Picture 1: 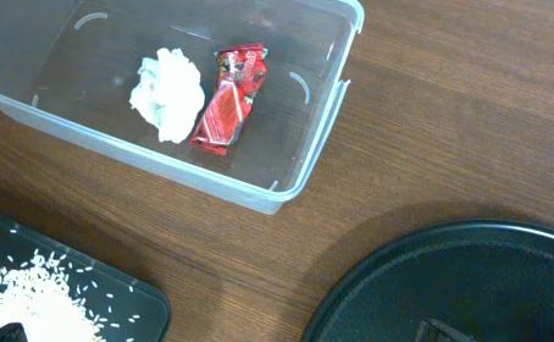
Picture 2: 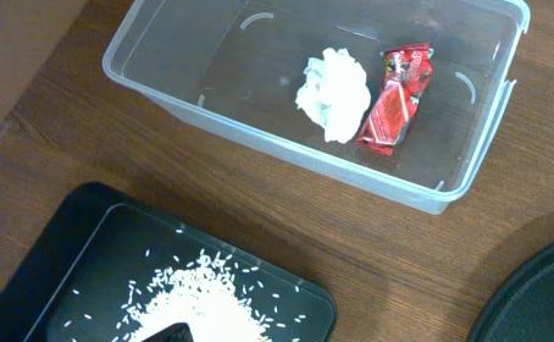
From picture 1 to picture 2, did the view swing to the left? yes
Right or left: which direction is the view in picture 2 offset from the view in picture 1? left
